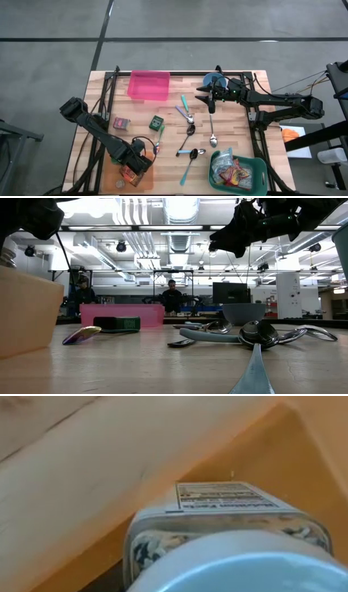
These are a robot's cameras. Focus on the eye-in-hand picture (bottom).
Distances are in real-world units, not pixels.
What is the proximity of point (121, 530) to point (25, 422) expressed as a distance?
0.188ft

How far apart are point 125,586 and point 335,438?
119mm

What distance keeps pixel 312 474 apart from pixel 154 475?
70 mm

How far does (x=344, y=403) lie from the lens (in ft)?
0.51

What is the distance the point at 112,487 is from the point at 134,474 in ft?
0.04

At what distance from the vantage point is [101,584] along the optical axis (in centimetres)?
8.5

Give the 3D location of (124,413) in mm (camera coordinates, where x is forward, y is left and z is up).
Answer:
(148, 20, 32)

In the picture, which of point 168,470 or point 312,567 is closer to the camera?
point 312,567

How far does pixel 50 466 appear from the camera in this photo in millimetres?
149

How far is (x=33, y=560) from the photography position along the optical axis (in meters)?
0.16

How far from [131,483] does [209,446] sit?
1.42 inches

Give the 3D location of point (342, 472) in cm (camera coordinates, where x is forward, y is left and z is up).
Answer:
(16.3, -7.5, 0.9)

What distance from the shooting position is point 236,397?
5.95 inches

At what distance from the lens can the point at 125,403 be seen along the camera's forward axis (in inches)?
5.79

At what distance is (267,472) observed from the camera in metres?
0.16

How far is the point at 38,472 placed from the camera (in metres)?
0.15

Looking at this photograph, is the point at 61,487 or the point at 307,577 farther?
the point at 61,487

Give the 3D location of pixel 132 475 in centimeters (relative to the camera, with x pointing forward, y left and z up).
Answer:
(15.3, 1.7, 0.8)

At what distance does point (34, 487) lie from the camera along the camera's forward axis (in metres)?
0.15

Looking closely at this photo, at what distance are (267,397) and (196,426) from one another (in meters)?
0.03
